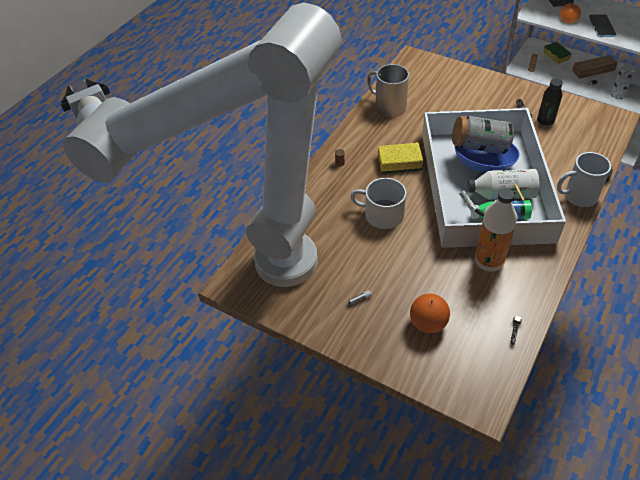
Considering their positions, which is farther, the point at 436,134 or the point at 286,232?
the point at 436,134

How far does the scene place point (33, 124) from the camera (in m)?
3.08

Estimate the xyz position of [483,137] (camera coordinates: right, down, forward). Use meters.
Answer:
(0.386, -0.242, 1.585)

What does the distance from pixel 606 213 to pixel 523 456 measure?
3.554ft

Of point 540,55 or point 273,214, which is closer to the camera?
point 273,214

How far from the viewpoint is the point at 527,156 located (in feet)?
5.52

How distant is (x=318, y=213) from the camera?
5.220ft

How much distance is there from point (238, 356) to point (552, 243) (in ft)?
3.81

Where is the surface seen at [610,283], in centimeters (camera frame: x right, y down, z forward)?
(103.6, 15.5, 239.3)

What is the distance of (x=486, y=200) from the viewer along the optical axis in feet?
5.23

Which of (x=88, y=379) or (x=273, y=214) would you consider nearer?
(x=273, y=214)

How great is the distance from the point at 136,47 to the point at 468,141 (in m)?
2.38

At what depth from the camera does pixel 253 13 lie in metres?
3.60

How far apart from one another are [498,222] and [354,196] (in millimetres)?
356

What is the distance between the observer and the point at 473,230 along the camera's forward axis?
1.47 meters

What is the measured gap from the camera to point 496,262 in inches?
56.65

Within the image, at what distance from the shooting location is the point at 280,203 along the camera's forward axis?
1282mm
